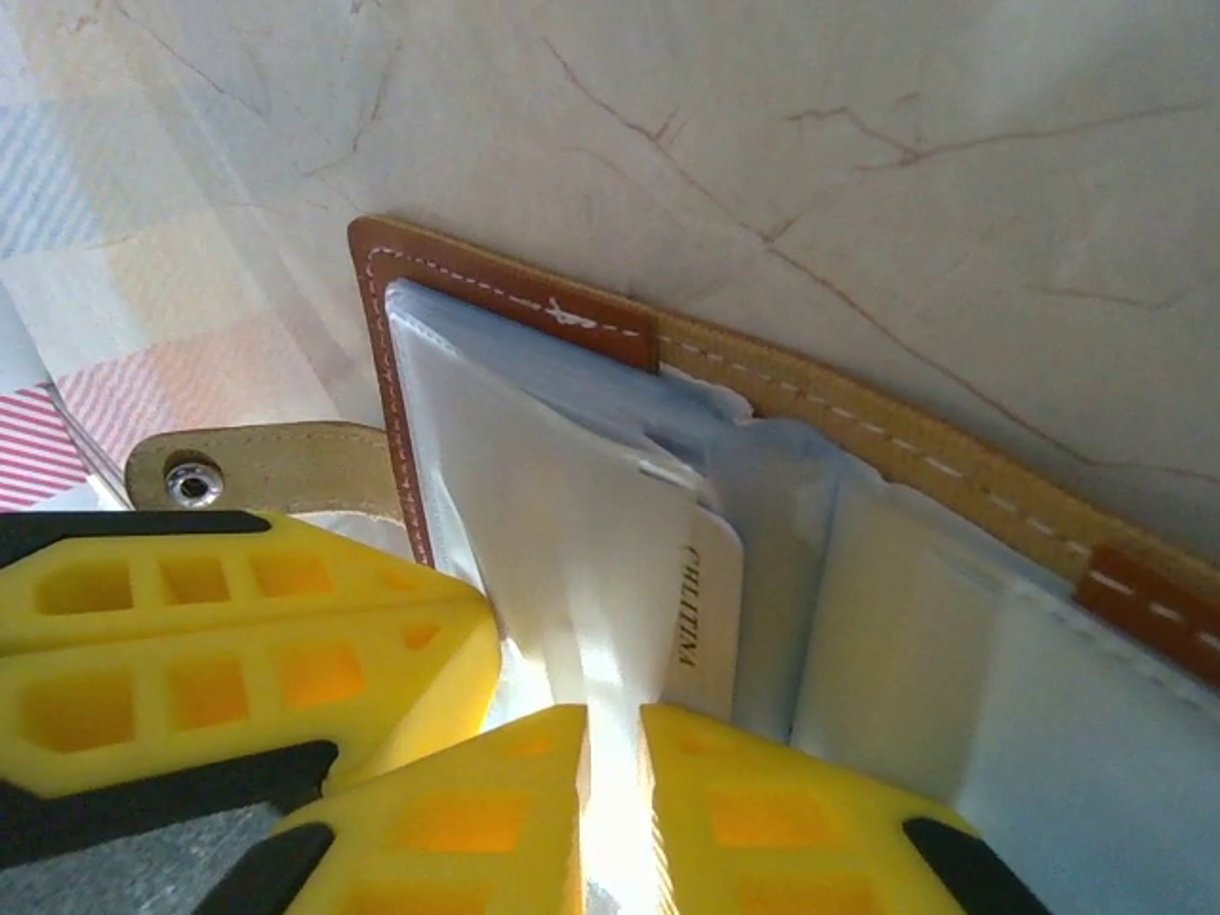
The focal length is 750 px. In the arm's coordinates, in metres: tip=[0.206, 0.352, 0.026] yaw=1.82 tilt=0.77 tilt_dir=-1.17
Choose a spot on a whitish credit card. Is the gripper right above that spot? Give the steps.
Whitish credit card: at (702, 610)
Where the gripper would land: (636, 721)
Gap right in the picture ≈ 0.008 m
Gap up in the picture ≈ 0.025 m
Picture right, in the arm's axes = (cos(yaw), sin(yaw)) = (cos(1.82), sin(1.82)) = (-0.247, 0.969)
Picture up, in the arm's axes = (-sin(yaw), cos(yaw)) = (-0.969, -0.247)
Move = gap right × picture right + gap up × picture up = 0.008 × (-0.247, 0.969) + 0.025 × (-0.969, -0.247) = (-0.026, 0.002) m
New position = tip + move = (0.206, 0.352) + (-0.026, 0.002) = (0.180, 0.354) m
Distance to move = √((-0.026)² + 0.002²) = 0.026 m
Lined up (within 0.02 m)? 0.026 ≥ 0.02, so no
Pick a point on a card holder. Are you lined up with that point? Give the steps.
Card holder: at (515, 305)
Where the gripper would land: (636, 721)
Gap right in the picture ≈ -0.025 m
Gap up in the picture ≈ 0.047 m
Picture right, in the arm's axes = (cos(yaw), sin(yaw)) = (cos(1.82), sin(1.82)) = (-0.247, 0.969)
Picture up, in the arm's axes = (-sin(yaw), cos(yaw)) = (-0.969, -0.247)
Move = gap right × picture right + gap up × picture up = -0.025 × (-0.247, 0.969) + 0.047 × (-0.969, -0.247) = (-0.039, -0.036) m
New position = tip + move = (0.206, 0.352) + (-0.039, -0.036) = (0.167, 0.316) m
Distance to move = √((-0.039)² + (-0.036)²) = 0.053 m
Lined up (within 0.02 m)? 0.053 ≥ 0.02, so no
